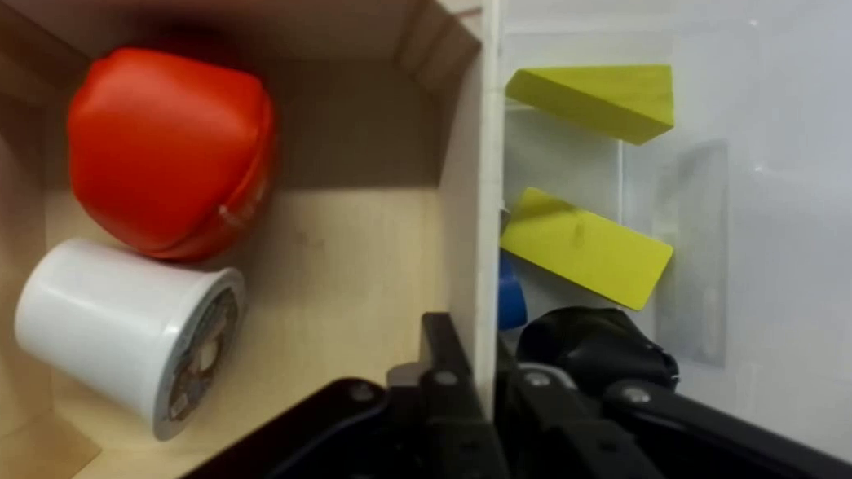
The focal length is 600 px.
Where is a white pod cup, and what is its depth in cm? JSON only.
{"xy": [126, 333], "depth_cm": 14.1}
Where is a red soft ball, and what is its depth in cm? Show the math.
Pixel: (170, 154)
Edge pixels: (68, 136), (272, 177)
Span in the image = sqrt((272 - 68)^2 + (177 - 136)^2) = 208 px
Actual span: about 4.6 cm
Depth = focal length * actual span / span in the image = 600 * 4.6 / 208 = 13.3 cm
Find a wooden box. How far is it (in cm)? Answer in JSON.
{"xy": [342, 259], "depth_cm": 17.8}
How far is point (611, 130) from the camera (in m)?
0.255
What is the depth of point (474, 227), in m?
0.131
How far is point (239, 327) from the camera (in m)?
0.180
